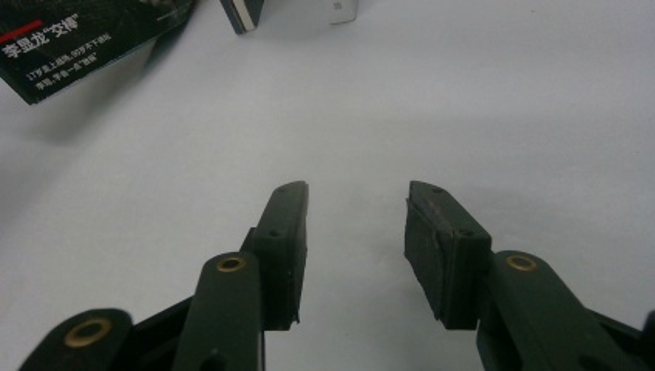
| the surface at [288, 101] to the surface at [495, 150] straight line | 11 centimeters. |
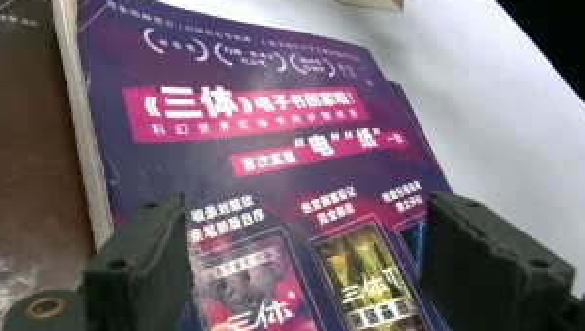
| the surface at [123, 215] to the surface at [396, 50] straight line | 28 centimeters. |
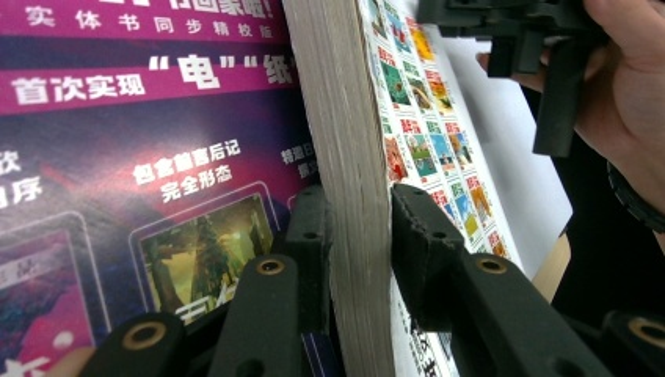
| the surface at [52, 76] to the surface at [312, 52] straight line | 6 centimeters. |
